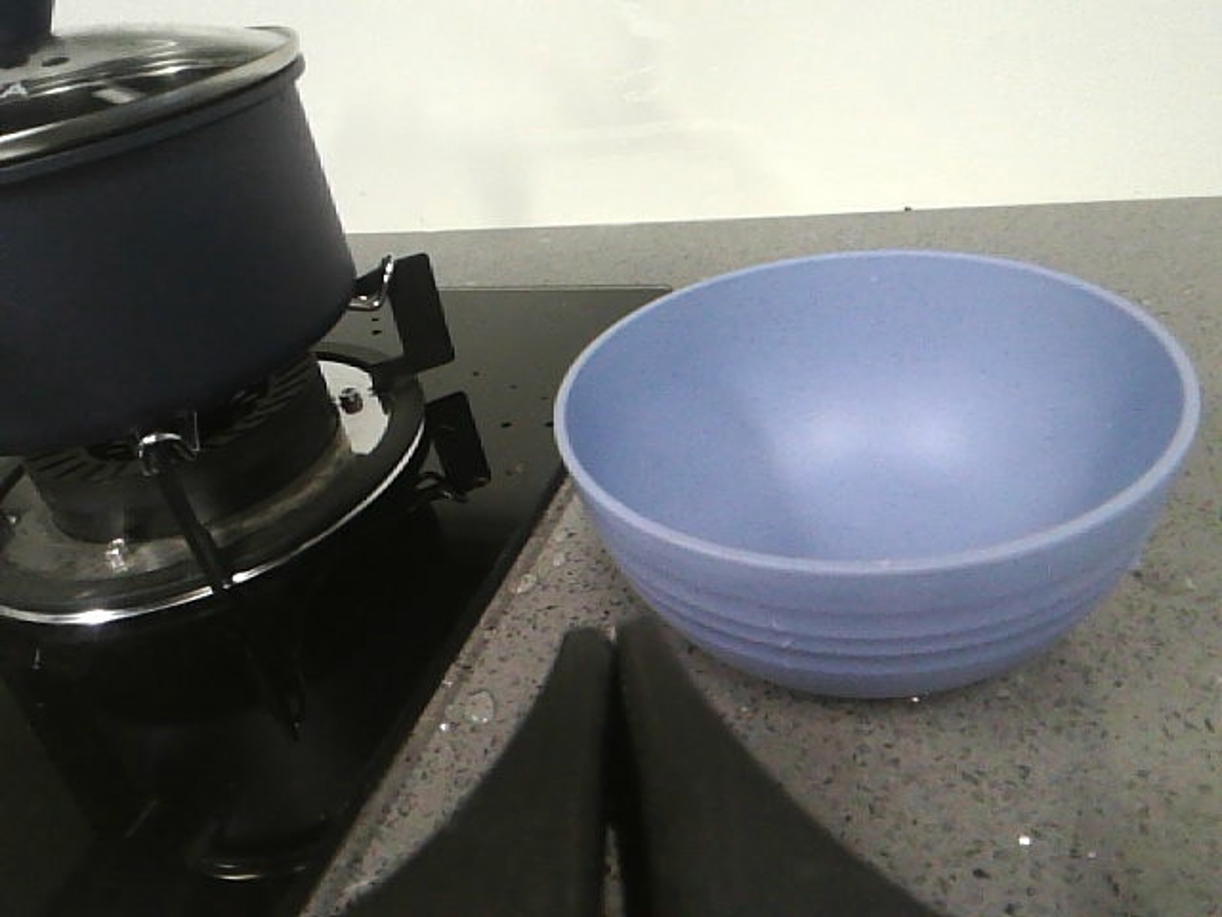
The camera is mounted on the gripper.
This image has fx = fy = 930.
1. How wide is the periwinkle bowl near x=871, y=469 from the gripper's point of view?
120 millimetres
